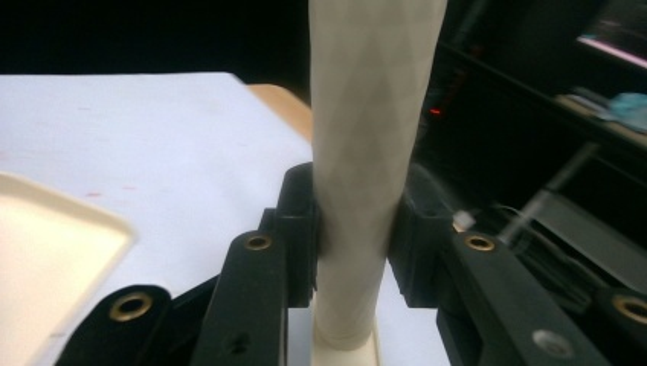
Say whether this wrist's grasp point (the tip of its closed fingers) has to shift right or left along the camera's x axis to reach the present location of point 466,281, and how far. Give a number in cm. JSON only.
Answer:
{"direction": "right", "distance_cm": 1.9}

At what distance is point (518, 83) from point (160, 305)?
996 mm

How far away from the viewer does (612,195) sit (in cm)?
119.4

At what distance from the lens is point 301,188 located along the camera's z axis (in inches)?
3.59

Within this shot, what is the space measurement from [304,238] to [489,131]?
1705mm

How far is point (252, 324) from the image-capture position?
0.168ft

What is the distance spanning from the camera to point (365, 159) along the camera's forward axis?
0.241 feet

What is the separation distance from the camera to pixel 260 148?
35.8 centimetres

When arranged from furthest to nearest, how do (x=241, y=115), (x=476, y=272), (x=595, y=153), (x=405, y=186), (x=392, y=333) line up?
1. (x=595, y=153)
2. (x=241, y=115)
3. (x=392, y=333)
4. (x=405, y=186)
5. (x=476, y=272)

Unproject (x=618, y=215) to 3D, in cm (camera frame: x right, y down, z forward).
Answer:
(107.5, 12.0, 119.6)

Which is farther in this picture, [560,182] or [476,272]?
[560,182]

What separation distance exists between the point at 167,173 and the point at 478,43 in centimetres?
180.3

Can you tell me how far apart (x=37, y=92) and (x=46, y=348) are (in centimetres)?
26.1

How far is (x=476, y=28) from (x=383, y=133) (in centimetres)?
192.3

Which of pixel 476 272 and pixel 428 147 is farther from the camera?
pixel 428 147

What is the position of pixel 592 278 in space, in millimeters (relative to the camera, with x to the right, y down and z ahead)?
(1240, 440, 1512)

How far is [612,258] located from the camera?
123.9 cm

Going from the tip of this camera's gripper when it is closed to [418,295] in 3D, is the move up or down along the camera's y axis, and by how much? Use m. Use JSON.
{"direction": "down", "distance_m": 0.021}

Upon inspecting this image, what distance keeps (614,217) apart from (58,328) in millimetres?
1591

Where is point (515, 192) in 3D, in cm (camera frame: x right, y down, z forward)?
(85.5, 4.6, 147.1)

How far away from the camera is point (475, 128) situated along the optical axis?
1630 millimetres

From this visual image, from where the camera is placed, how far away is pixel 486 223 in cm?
156.8

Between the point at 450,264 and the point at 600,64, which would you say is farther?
the point at 600,64

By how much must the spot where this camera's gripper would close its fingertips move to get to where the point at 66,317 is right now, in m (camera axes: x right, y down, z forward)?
(-0.145, 0.065, 0.062)

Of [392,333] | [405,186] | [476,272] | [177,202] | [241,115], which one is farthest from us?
[241,115]

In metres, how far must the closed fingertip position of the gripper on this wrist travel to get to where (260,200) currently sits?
0.19

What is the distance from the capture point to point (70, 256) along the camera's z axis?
0.657 feet
